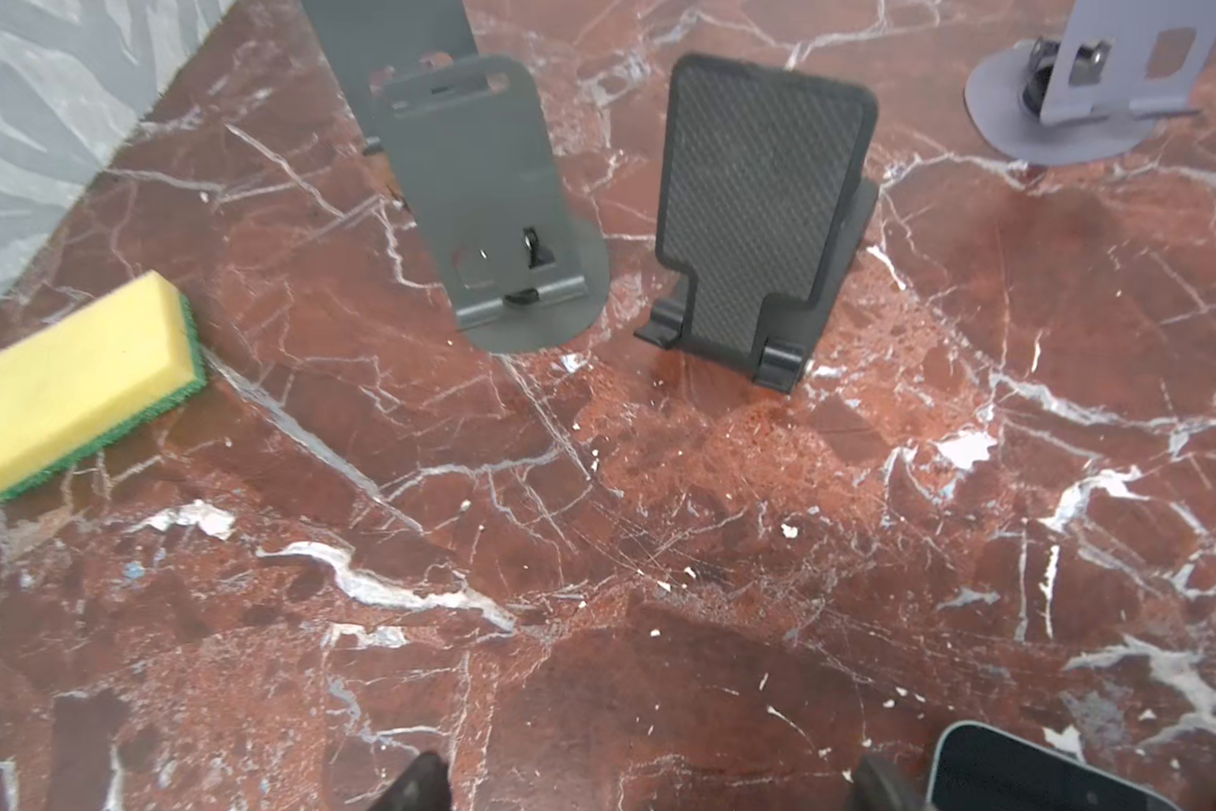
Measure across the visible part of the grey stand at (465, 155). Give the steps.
Real span ≈ 5.9 cm
Opposite edges: (397, 186), (545, 120)
Span in pixels = sqrt((545 - 397)^2 + (186 - 120)^2) = 162 px
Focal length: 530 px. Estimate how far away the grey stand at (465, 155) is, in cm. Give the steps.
Depth = focal length * real span / span in pixels = 530 * 5.9 / 162 = 19.3 cm
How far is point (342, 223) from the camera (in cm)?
31.1
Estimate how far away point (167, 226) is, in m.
0.332
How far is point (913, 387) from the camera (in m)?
0.227
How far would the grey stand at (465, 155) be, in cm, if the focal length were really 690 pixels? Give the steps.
Depth = focal length * real span / span in pixels = 690 * 5.9 / 162 = 25.1 cm
